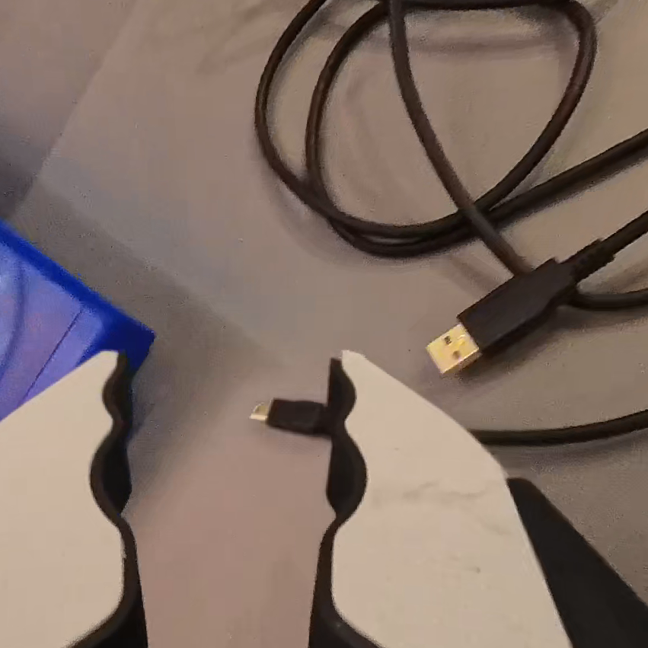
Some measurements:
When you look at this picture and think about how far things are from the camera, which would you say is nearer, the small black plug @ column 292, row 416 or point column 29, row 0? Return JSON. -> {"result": "small black plug @ column 292, row 416"}
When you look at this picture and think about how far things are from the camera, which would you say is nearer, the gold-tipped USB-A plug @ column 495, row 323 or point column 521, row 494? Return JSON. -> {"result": "point column 521, row 494"}
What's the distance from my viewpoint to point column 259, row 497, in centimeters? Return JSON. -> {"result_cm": 21.3}
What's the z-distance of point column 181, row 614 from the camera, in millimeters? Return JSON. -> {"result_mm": 207}
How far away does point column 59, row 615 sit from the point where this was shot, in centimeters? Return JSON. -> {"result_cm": 6.2}
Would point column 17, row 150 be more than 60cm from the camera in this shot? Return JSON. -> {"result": false}
